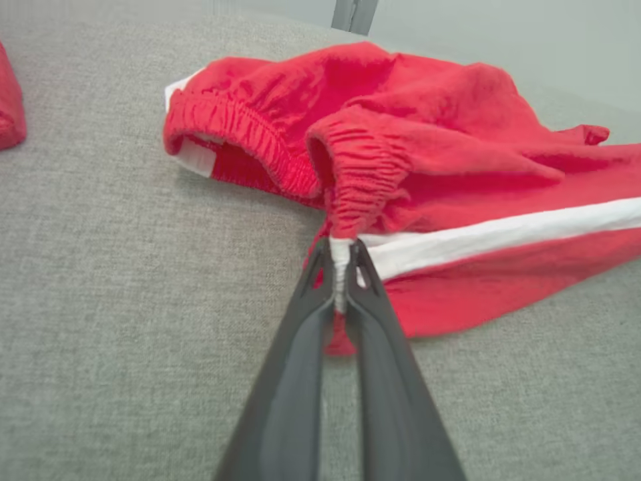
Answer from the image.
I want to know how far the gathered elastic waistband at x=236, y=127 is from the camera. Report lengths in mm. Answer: 131
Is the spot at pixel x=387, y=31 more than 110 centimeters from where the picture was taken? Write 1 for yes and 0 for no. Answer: 0
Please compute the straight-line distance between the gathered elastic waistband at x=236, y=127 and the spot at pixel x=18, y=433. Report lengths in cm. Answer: 12.3
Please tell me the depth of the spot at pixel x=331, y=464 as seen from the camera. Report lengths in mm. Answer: 110
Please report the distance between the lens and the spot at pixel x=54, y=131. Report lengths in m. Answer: 0.156
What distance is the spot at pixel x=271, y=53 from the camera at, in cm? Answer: 25.2
